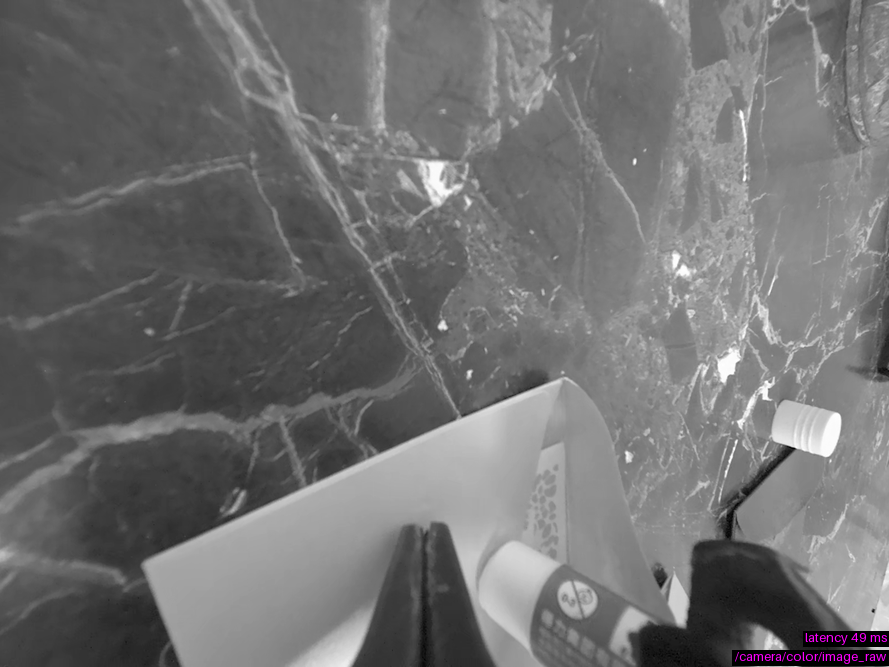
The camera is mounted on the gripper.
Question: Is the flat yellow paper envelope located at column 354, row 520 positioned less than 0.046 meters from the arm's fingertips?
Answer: Yep.

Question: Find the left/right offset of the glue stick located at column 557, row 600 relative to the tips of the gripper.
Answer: Right: 0.031 meters.

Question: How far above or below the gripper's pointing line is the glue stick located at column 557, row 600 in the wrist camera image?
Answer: Down: 0.005 meters.

